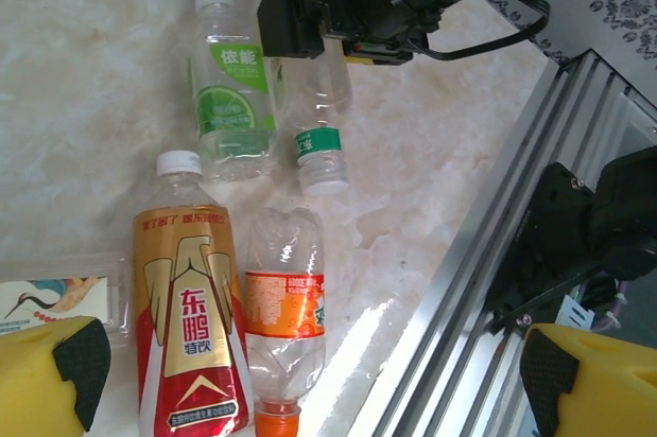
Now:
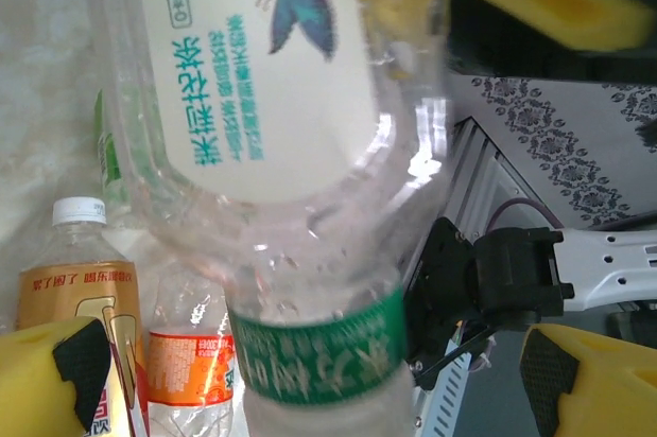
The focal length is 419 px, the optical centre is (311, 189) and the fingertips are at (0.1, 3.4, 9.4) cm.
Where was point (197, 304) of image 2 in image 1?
[286, 245]
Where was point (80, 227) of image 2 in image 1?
[179, 177]
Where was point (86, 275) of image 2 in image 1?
[184, 216]
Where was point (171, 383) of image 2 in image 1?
[265, 316]
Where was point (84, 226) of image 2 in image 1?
[183, 176]
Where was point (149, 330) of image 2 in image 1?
[244, 270]
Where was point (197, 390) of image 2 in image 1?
[289, 324]
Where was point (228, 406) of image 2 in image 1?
[320, 342]
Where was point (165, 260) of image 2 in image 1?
[257, 208]
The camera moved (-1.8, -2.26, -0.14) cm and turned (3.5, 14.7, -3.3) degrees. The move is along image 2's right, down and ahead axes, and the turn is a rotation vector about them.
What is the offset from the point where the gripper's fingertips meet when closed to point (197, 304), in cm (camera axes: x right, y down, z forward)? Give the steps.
In image 1: (286, 245)
Lens distortion: small
Without the rotation = (286, 245) rotated by (-3.5, -14.7, 3.3) degrees = (169, 270)
Shift in y = 270 - 304 = -34 px
Pixels from centre = 270 - 189 = 81 px
Depth = (focal length · move down - pixels from centre · move ahead) / shift = (419 · (-2.26) - 81 · (-0.14)) / (-34) = (-946.94 - (-11.34)) / (-34) = -935.6 / (-34) = 27.5 cm
Right of the camera = (x - centre x) · depth / focal length = (197 - 311) · 27.5 / 419 = -7.5 cm
Down from the camera = (y - centre y) · depth / focal length = (304 - 189) · 27.5 / 419 = 7.5 cm
Offset = (right, down, depth) - fingertips = (-7.5, 7.5, 27.5) - (0.1, 3.4, 9.4) = (-7.6, 4.1, 18.1) cm
If I closed now, would that point be between the fingertips? no
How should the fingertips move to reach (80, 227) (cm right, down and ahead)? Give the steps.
In image 1: (179, 177)
Lens distortion: small
Without the rotation = (179, 177) rotated by (-3.5, -14.7, 3.3) degrees = (48, 191)
Shift in y = 191 - 227 = -36 px
Pixels from centre = 191 - 189 = 2 px
Depth = (focal length · move down - pixels from centre · move ahead) / shift = (419 · (-2.26) - 2 · (-0.14)) / (-36) = (-946.94 - (-0.28)) / (-36) = -946.66 / (-36) = 26.3 cm
Right of the camera ≈ -14.7 cm
Down from the camera ≈ 2.4 cm
Offset = (right, down, depth) - fingertips = (-14.7, 2.4, 26.3) - (0.1, 3.4, 9.4) = (-14.8, -1.0, 16.9) cm
If I closed now, would that point be between the fingertips? no
